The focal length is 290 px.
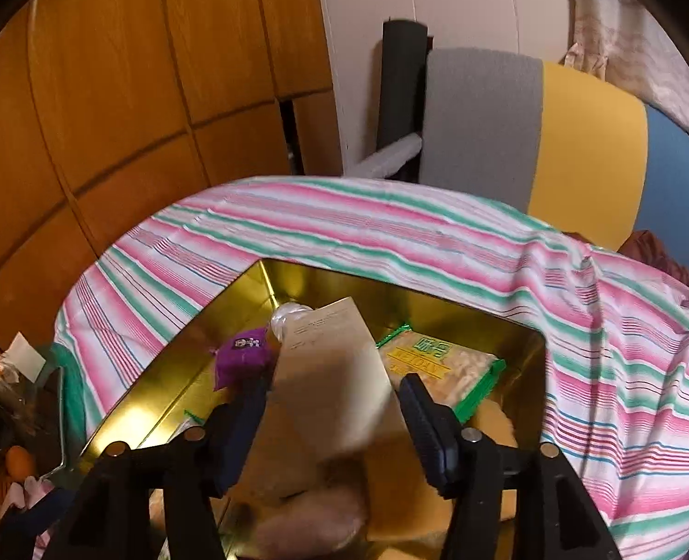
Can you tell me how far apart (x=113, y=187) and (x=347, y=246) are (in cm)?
61.3

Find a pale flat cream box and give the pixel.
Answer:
(334,368)

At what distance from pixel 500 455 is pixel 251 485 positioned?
0.455 ft

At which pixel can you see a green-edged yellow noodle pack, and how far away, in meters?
[445, 368], 0.167 meters

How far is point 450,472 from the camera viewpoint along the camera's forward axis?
61 mm

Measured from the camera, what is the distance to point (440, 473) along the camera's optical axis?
6.1cm

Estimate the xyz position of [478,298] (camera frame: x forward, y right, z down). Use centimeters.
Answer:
(26.9, 13.8, 1.7)

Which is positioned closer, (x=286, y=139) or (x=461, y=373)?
(x=461, y=373)

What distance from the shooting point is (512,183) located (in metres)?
0.716

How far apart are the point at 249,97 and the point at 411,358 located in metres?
0.949

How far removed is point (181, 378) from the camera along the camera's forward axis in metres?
0.214

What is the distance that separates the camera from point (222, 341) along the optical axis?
0.256m

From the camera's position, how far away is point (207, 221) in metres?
0.484

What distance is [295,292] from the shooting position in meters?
0.291

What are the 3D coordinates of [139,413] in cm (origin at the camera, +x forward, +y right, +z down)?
(17.2, -17.2, 10.8)

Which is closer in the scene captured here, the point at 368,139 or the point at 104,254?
the point at 104,254

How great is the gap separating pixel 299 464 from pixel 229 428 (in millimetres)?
86

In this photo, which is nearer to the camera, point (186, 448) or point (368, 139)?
point (186, 448)

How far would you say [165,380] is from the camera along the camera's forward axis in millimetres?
198
